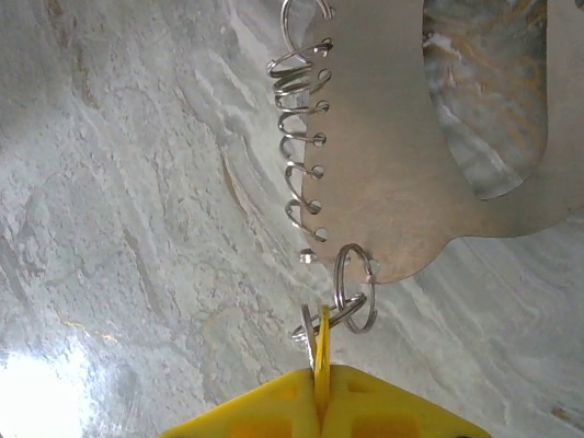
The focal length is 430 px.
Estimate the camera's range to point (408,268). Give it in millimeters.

It's 127 millimeters away.

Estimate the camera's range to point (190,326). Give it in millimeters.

It's 171 millimeters away.

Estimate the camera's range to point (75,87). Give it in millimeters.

It's 207 millimeters away.

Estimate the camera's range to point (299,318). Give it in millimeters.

It's 147 millimeters away.

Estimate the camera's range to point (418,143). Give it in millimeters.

It's 127 millimeters away.

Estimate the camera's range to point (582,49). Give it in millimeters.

It's 109 millimeters away.

